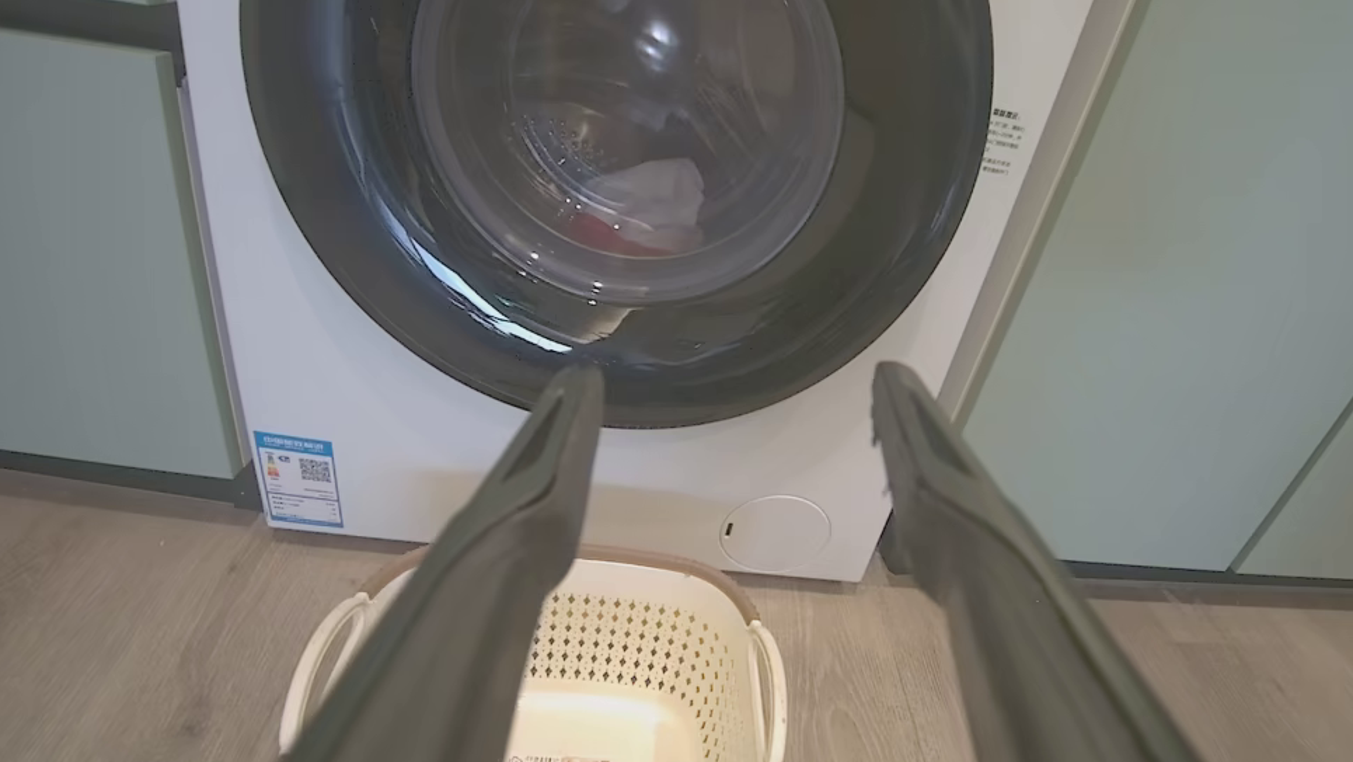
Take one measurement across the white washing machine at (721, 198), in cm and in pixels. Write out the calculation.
Physical size ≈ 60.7 cm
Edge pixels: (202, 198), (1012, 198)
Size in pixels = 1012 - 202 = 810 px
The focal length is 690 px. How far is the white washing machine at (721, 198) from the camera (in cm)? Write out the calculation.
Distance from the camera = focal length × physical size / size in pixels = 690 × 60.7 / 810 = 51.7 cm
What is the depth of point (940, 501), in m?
0.07
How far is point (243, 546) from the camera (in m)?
0.67
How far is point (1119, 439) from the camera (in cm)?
67.8
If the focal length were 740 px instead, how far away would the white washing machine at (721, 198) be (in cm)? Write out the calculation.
Distance from the camera = focal length × physical size / size in pixels = 740 × 60.7 / 810 = 55.5 cm
